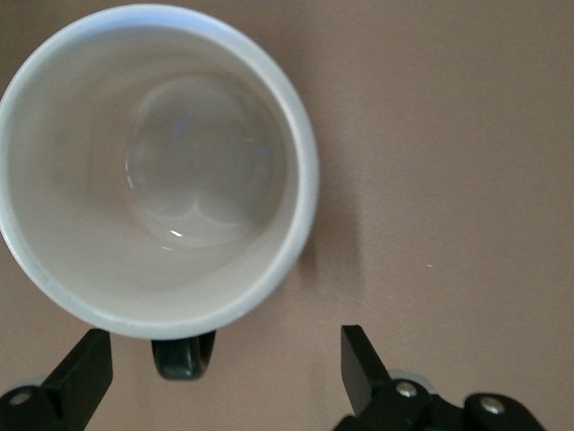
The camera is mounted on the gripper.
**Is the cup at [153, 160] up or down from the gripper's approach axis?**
up

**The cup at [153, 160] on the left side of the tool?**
Yes

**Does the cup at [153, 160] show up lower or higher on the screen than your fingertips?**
Higher

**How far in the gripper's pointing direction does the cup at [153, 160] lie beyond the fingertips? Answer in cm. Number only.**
4.5

